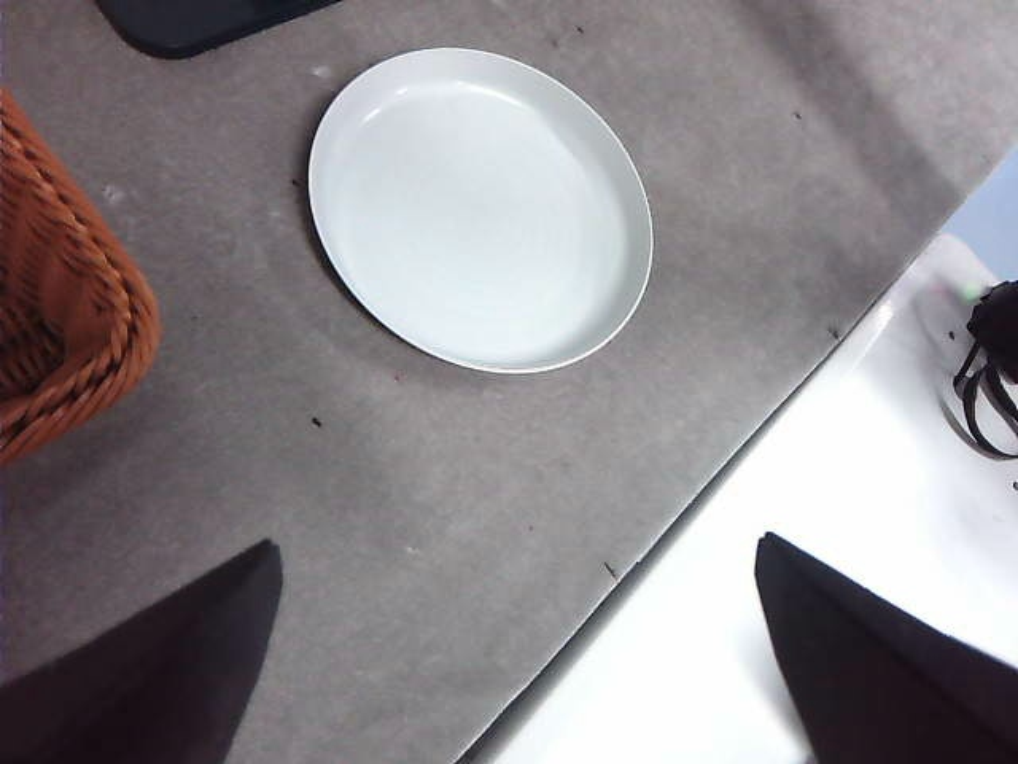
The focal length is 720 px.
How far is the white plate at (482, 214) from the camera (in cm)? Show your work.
Real size ~ 18.7 cm
Edge pixels: (353, 82), (609, 338)
Size in pixels = sqrt((609 - 353)**2 + (338 - 82)**2) = 362 px
Depth = focal length * real size / size in pixels = 720 * 18.7 / 362 = 37.2 cm
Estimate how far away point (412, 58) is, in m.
0.389
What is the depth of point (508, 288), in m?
0.384
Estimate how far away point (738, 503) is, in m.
0.398
